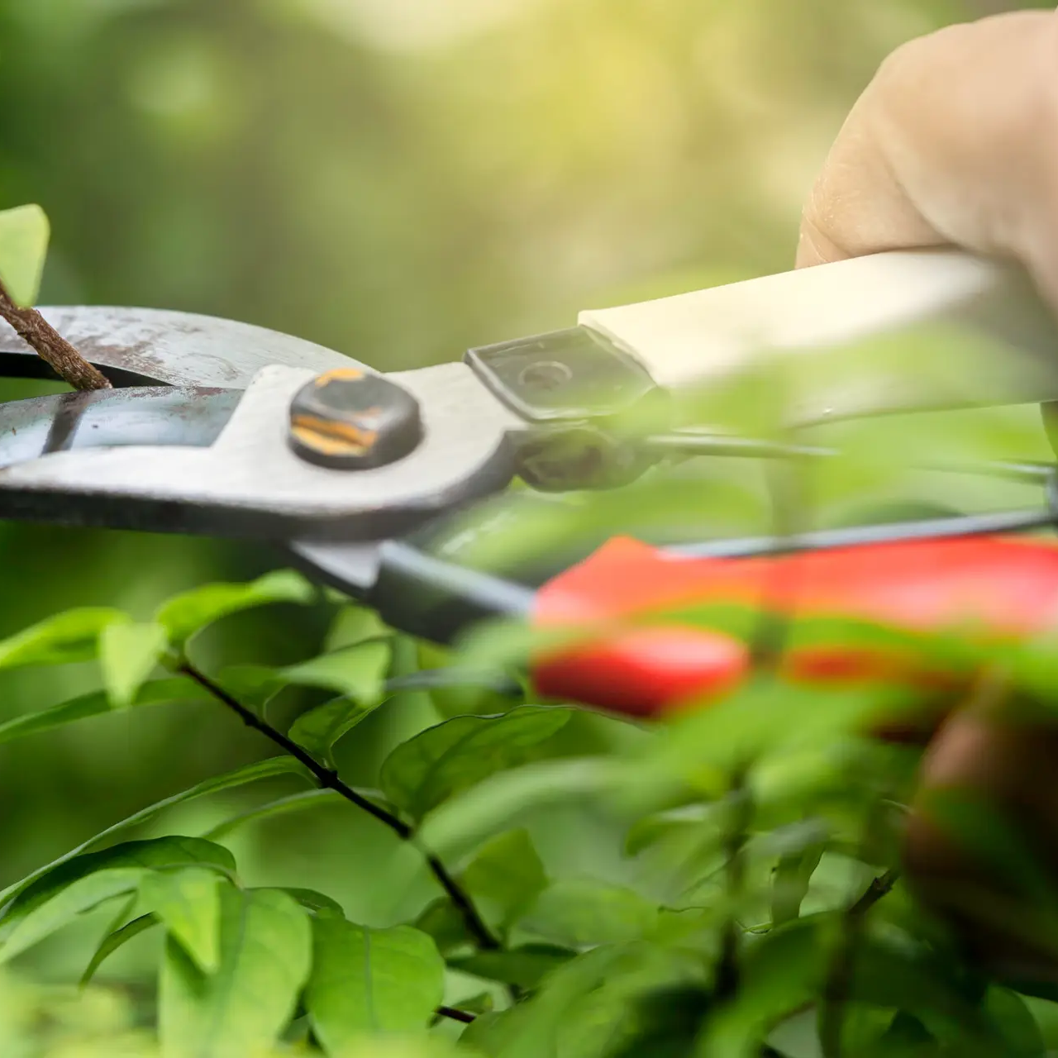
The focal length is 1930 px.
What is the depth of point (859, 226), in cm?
26.5
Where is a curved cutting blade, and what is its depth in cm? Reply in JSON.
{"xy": [169, 465], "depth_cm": 22.9}
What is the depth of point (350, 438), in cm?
23.2
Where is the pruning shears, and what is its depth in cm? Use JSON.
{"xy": [495, 431], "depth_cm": 24.0}
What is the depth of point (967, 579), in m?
0.207
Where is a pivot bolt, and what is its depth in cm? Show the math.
Position in the image: (354, 421)
Edge pixels: (292, 419), (421, 422)
Size in pixels = √((421 - 292)² + (422 - 419)²) = 129 px
True size ≈ 1.6 cm
Depth = focal length × true size / size in pixels = 1930 × 1.6 / 129 = 23.9 cm
